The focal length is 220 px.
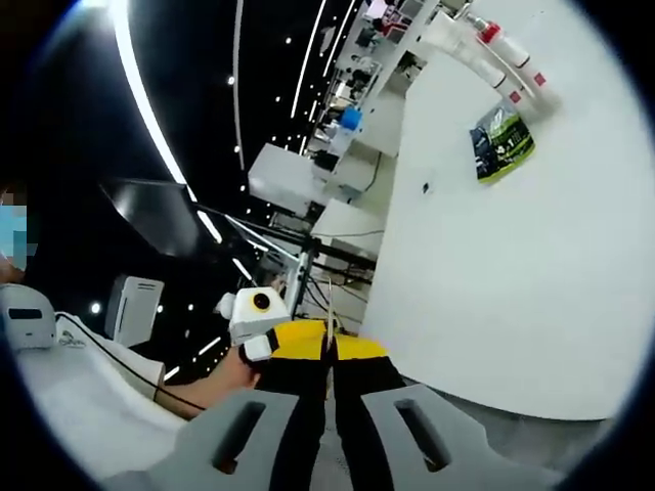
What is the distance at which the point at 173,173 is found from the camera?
190.2 cm

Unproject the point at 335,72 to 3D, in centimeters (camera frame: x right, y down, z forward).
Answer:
(16.7, -474.3, 471.8)

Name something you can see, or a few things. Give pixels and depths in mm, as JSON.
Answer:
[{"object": "green poster", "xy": [501, 140], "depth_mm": 223}]

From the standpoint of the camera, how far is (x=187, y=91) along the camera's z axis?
69.60 inches

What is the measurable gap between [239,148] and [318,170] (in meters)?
1.683

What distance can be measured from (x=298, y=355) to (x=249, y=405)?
3.9cm

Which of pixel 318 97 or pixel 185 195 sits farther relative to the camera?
pixel 318 97

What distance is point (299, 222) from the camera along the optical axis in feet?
18.699

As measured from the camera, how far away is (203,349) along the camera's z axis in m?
4.164

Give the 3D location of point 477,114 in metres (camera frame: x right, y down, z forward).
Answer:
(0.295, -0.253, 0.299)

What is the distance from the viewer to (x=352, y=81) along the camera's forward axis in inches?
188.14

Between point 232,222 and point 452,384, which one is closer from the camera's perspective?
point 452,384

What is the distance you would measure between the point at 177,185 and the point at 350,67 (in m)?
6.213

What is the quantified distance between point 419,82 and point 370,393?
1.079 metres

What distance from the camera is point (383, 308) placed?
0.444 m

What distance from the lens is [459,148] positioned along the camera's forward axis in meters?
0.349

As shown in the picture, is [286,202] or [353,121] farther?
[286,202]

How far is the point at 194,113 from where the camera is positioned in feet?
7.070
